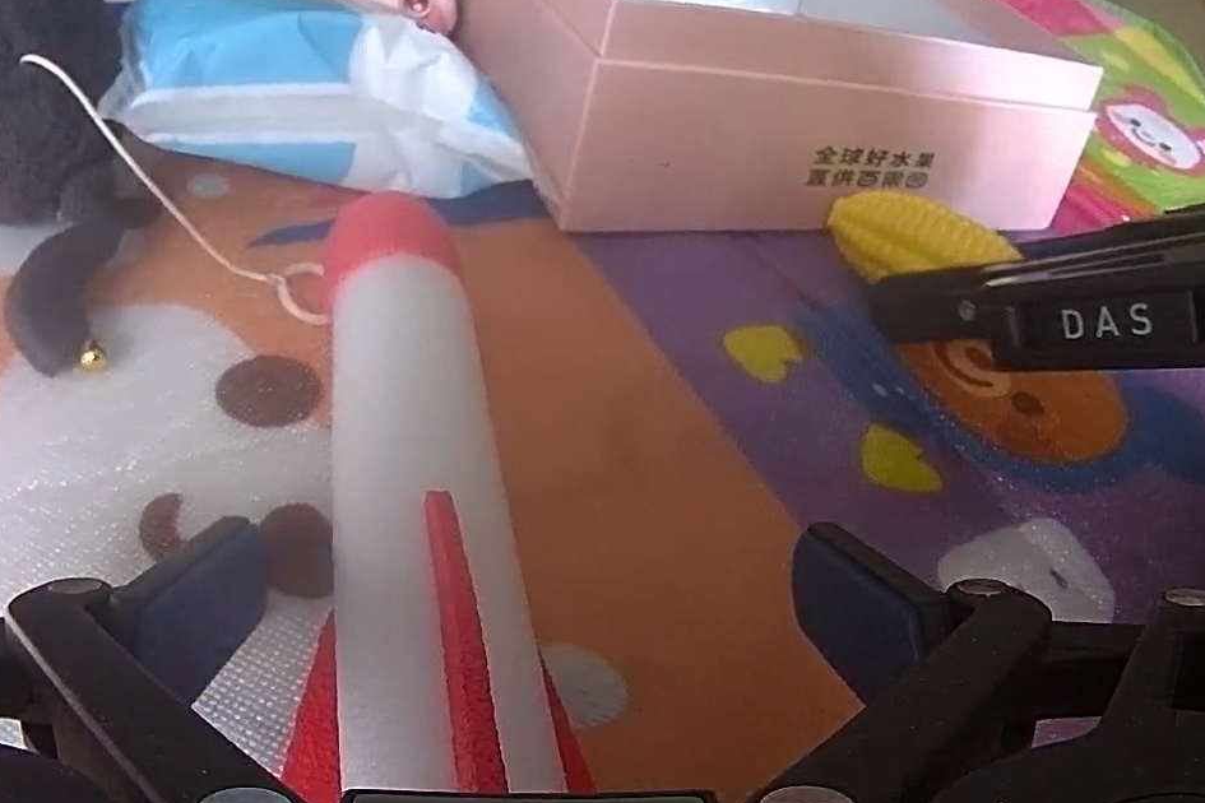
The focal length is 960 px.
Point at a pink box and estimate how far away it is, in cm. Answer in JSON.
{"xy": [709, 57], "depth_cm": 23.7}
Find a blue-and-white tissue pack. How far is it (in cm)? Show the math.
Pixel: (291, 80)
Endpoints: (306, 179), (344, 2)
Size in pixels = √((344 - 306)² + (179 - 2)²) = 181 px
Real size ≈ 4.5 cm
Distance from the camera = focal length · real size / size in pixels = 960 · 4.5 / 181 = 23.9 cm
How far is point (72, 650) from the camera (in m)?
0.080
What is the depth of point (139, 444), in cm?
17.7
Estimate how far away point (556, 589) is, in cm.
16.6
